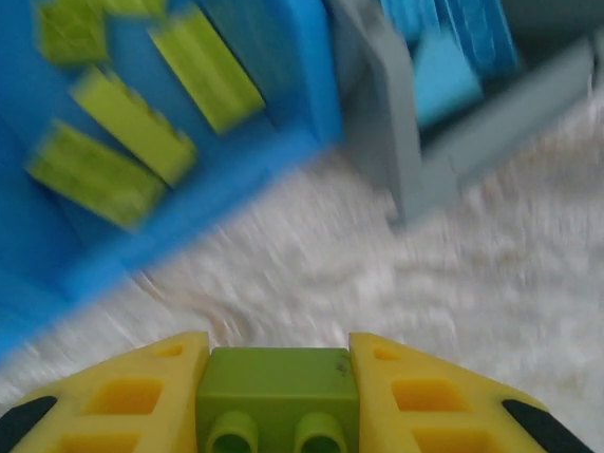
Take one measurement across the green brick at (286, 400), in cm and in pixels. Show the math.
Real span ≈ 2.5 cm
Edge pixels: (197, 400), (358, 400)
Span in the image = 358 − 197 = 161 px
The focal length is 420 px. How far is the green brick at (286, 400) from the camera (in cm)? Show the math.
Depth = focal length × real span / span in the image = 420 × 2.5 / 161 = 6.5 cm
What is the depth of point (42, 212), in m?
0.208
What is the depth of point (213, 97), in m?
0.225
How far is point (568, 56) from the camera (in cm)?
18.4
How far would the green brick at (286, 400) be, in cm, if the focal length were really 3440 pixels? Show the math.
Depth = focal length × real span / span in the image = 3440 × 2.5 / 161 = 53.4 cm
